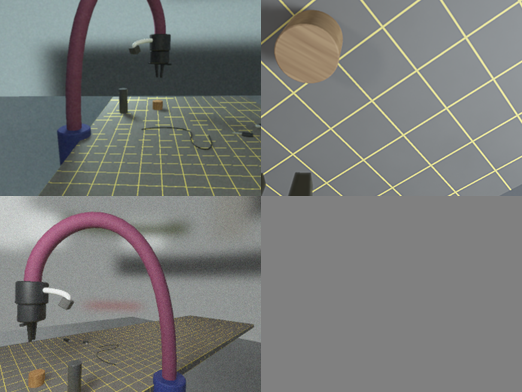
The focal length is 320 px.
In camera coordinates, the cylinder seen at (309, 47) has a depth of 18.5 cm.
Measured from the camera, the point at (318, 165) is 27.1 cm away.
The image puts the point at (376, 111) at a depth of 24.8 cm.
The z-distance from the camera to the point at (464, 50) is 22.6 cm.
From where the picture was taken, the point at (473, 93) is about 24.5 cm away.
